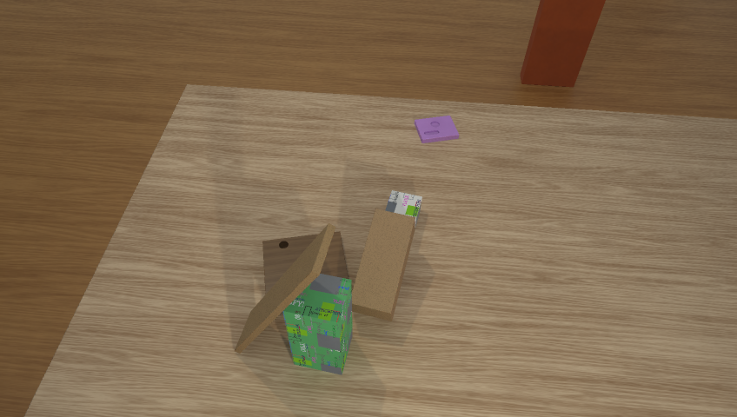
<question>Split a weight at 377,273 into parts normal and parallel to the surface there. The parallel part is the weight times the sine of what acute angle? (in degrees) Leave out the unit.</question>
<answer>18</answer>
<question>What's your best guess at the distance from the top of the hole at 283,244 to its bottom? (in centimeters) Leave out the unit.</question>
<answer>1.1</answer>
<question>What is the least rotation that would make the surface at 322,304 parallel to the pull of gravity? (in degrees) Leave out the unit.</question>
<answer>90</answer>
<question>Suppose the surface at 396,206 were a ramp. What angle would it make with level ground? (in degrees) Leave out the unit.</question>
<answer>0</answer>
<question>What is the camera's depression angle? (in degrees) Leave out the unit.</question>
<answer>50</answer>
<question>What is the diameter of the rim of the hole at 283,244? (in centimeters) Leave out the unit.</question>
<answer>1.4</answer>
